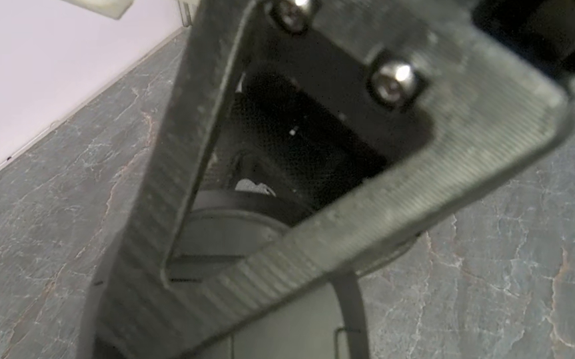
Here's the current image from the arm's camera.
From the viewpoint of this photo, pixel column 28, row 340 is 331 millimeters away.
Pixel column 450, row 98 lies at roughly 69 millimeters from the camera.
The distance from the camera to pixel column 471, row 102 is 68 millimeters.
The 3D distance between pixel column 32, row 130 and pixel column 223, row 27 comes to 604 millimeters.
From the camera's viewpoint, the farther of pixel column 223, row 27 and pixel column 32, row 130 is pixel column 32, row 130.
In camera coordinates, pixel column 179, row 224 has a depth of 72 millimeters.
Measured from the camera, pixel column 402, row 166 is 69 millimeters away.
